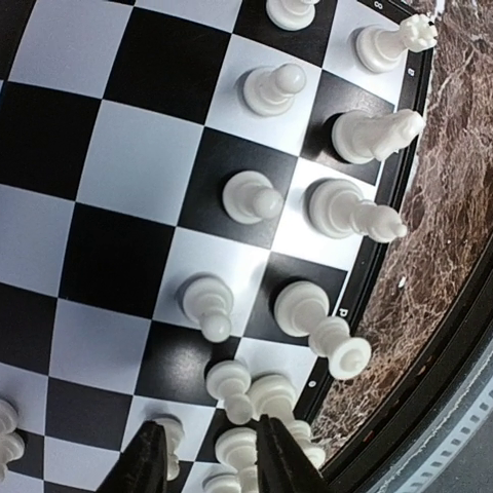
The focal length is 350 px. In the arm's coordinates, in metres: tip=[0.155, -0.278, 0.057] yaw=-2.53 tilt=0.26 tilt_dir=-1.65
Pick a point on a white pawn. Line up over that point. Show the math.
White pawn: at (238, 450)
Spot straight below the gripper: (198, 381)
Error right in the picture ~ 0.013 m
Error up in the picture ~ -0.030 m
Picture right, in the arm's axes = (cos(yaw), sin(yaw)) = (cos(-2.53), sin(-2.53)) = (-0.819, -0.574)
Picture up, in the arm's axes = (-sin(yaw), cos(yaw)) = (0.574, -0.819)
Move = error right * picture right + error up * picture up = 0.013 * (-0.819, -0.574) + (-0.030) * (0.574, -0.819) = (-0.028, 0.017) m
Goal = tip + move = (0.155, -0.278) + (-0.028, 0.017) = (0.127, -0.261) m
Distance to move = sqrt((-0.028)**2 + 0.017**2) = 0.033 m
Lined up before the move (within 0.02 m)? 0.033 >= 0.02, so no
